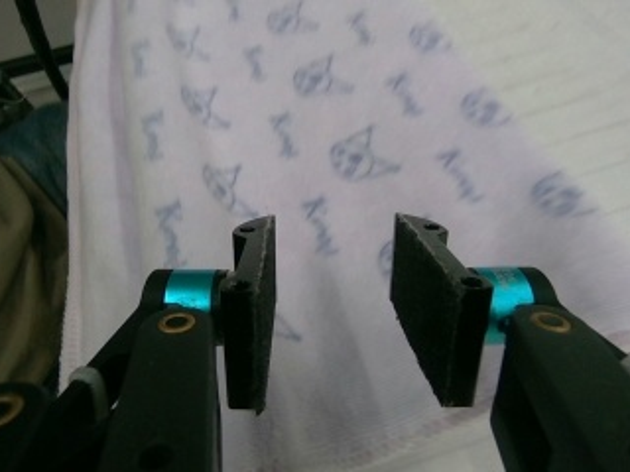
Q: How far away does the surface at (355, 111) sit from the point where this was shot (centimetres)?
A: Approximately 21.2 cm.
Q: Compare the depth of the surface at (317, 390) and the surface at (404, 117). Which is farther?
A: The more distant is the surface at (404, 117).
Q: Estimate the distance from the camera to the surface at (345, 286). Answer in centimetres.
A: About 16.4 cm from the camera.
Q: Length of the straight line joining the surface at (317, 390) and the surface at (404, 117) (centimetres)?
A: approx 13.3 cm
